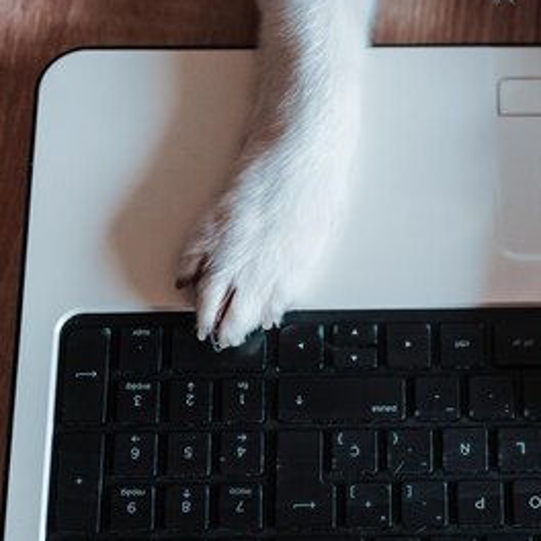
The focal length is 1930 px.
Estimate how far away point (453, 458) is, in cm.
64.9
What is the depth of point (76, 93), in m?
0.685
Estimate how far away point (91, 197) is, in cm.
67.6
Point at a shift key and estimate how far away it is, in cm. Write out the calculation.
Location: (341, 398)
Edges: (279, 400), (402, 398)
Apparent span = sqrt((402 - 279)^2 + (400 - 398)^2) = 123 px
Physical span: about 4.2 cm
Distance from the camera = focal length * physical span / apparent span = 1930 * 4.2 / 123 = 65.9 cm
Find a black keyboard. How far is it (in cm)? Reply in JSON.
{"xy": [535, 494], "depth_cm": 64.7}
